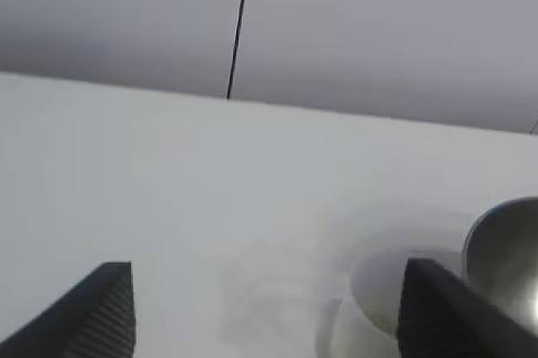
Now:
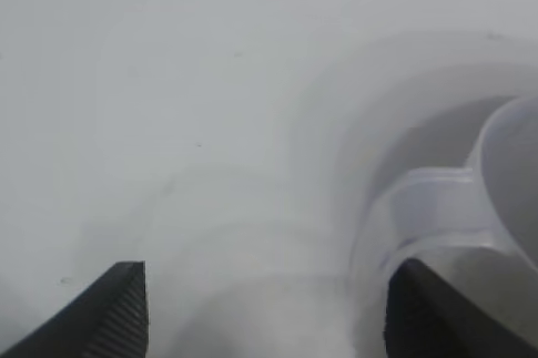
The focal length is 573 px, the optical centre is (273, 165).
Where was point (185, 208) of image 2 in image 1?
[253, 264]
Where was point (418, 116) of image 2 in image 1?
[388, 251]
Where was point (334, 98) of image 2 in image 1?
[346, 230]
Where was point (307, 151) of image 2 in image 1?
[320, 253]
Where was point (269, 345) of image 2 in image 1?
[269, 329]
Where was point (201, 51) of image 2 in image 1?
[286, 190]
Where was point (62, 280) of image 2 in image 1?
[194, 279]
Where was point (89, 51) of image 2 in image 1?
[232, 179]
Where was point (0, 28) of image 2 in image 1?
[195, 159]
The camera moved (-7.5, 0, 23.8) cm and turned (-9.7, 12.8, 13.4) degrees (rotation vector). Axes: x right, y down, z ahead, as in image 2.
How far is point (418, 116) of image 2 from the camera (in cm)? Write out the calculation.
In image 1: (388, 251)
Lens distortion: small
Corrected for the turn = (388, 251) rotated by (9.7, -12.8, -13.4) degrees = (264, 140)
Shift in x = 264 − 418 = -154 px
Pixels from centre = 264 − 273 = -9 px
Depth = (focal length × move right − pixels from centre × move ahead) / shift = (573 × (-7.5) − (-9) × 23.8) / (-154) = (-4297.5 − (-214.2)) / (-154) = -4083.3 / (-154) = 26.5 cm
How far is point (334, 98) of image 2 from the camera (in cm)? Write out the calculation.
In image 1: (346, 230)
Lens distortion: small
Corrected for the turn = (346, 230) rotated by (9.7, -12.8, -13.4) degrees = (220, 129)
Shift in x = 220 − 334 = -114 px
Pixels from centre = 220 − 273 = -53 px
Depth = (focal length × move right − pixels from centre × move ahead) / shift = (573 × (-7.5) − (-53) × 23.8) / (-114) = (-4297.5 − (-1261.4)) / (-114) = -3036.1 / (-114) = 26.6 cm
